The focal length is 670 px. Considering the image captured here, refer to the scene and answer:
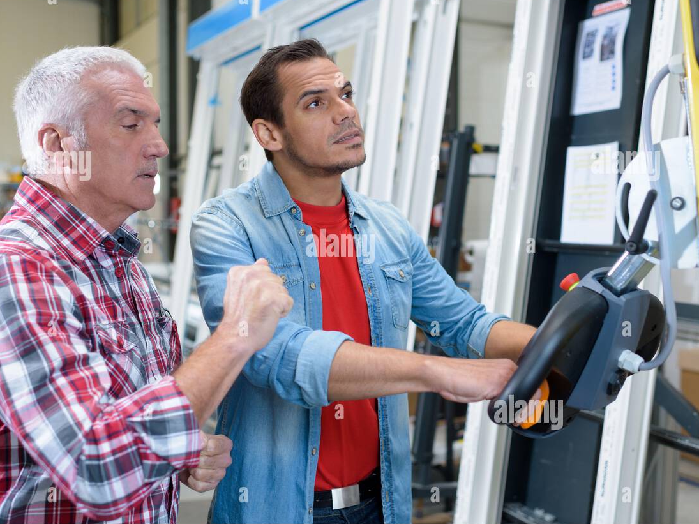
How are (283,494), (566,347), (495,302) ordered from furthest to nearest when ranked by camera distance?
(495,302), (283,494), (566,347)

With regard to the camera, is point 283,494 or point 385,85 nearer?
point 283,494

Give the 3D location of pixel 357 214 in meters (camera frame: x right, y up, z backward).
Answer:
(0.02, 0.11, -1.53)

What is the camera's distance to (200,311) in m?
5.17

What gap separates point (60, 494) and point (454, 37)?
7.99ft

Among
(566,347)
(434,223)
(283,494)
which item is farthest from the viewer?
(434,223)

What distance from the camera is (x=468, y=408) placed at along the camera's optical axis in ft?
7.91

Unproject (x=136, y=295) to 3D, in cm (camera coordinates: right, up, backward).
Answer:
(-39, -6, -123)

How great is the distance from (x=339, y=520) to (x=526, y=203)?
1373 mm

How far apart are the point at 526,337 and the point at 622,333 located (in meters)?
0.39

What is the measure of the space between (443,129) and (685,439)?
3814mm

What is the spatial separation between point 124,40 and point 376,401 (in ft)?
35.2

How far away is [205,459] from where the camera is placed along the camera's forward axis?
1211 millimetres

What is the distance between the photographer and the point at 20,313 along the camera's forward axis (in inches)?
35.8

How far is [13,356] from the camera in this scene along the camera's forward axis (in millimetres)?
893

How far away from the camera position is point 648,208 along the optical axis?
0.87 meters

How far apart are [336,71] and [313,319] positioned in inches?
22.6

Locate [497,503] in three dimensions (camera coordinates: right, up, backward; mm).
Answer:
(530, -866, -2384)

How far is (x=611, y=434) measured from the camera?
197 cm

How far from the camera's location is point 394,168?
303cm

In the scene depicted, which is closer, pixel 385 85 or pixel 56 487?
pixel 56 487

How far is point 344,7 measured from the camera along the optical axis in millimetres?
3487

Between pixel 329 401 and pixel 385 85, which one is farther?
pixel 385 85
